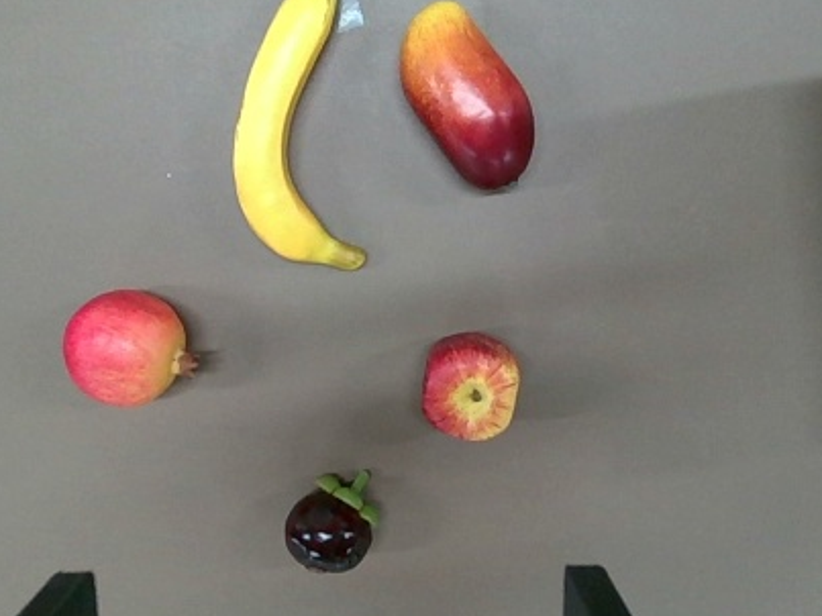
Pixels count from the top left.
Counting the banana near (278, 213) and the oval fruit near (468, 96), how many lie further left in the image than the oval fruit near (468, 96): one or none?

One.

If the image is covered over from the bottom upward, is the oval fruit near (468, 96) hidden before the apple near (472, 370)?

No.

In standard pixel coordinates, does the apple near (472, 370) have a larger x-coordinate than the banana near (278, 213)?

Yes.

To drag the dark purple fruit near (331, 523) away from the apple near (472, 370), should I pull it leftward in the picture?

Yes.

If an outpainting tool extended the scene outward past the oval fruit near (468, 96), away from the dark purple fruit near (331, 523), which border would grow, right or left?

Right.

